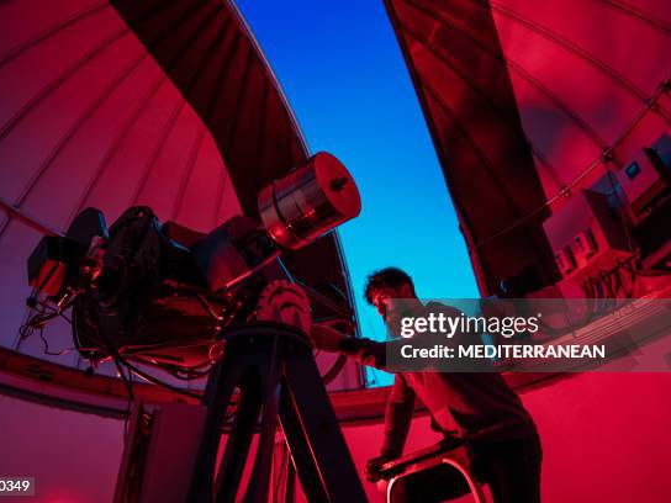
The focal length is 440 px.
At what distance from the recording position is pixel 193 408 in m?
1.17

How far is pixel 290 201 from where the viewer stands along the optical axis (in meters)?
1.55

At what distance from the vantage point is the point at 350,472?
1.15m

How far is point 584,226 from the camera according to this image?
4730mm

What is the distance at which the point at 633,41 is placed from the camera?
594 cm

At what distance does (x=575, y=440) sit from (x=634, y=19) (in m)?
5.31

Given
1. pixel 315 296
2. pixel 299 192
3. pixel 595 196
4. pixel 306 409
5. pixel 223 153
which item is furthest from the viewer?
pixel 223 153

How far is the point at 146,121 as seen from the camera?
8030 millimetres

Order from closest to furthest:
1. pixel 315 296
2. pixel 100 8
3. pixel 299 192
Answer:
1. pixel 299 192
2. pixel 315 296
3. pixel 100 8

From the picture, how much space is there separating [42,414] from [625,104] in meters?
8.97

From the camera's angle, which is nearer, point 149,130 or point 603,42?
point 603,42

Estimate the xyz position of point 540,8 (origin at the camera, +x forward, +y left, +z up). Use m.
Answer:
(6.62, -3.03, 3.60)

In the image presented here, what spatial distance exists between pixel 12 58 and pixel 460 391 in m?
7.82

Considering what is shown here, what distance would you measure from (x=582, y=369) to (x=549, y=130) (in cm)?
394

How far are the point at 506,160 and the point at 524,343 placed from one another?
3.47m

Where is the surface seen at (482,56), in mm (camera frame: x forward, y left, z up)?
(7508, -2476, 3293)

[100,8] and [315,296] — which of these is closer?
[315,296]

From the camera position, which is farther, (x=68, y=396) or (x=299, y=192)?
(x=68, y=396)

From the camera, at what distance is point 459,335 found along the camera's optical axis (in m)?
2.56

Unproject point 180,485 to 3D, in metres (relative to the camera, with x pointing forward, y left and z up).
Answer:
(1.10, 0.39, -0.59)

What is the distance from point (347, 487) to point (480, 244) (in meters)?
7.26

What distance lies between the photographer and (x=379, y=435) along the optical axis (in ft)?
20.7

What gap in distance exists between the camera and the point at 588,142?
675 cm
